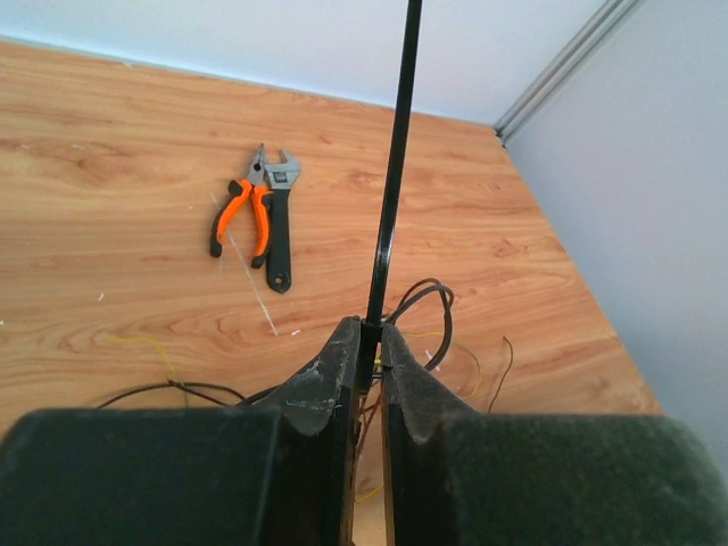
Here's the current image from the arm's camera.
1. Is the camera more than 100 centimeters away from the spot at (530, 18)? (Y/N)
N
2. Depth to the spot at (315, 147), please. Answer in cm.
57.7 centimeters
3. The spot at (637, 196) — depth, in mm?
713 millimeters
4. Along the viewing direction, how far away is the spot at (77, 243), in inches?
14.5 inches
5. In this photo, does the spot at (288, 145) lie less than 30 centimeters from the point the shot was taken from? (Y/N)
N
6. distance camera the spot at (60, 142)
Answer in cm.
40.7 centimeters
